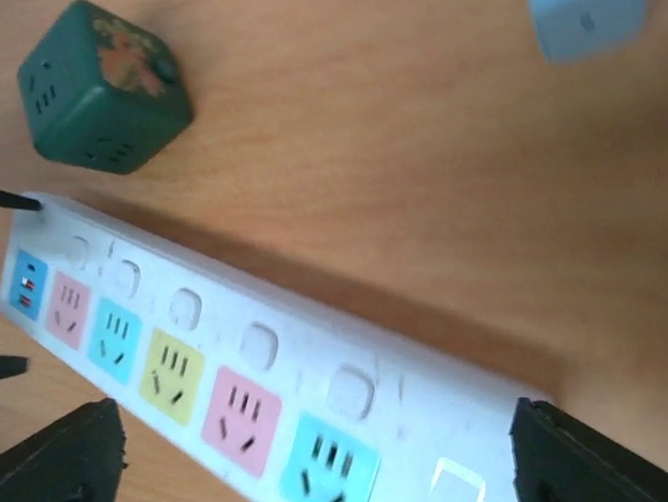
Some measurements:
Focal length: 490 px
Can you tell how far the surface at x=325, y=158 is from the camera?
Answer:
Roughly 21.2 centimeters
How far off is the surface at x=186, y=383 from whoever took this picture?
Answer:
Roughly 20.1 centimeters
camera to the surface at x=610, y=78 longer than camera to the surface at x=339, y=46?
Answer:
No
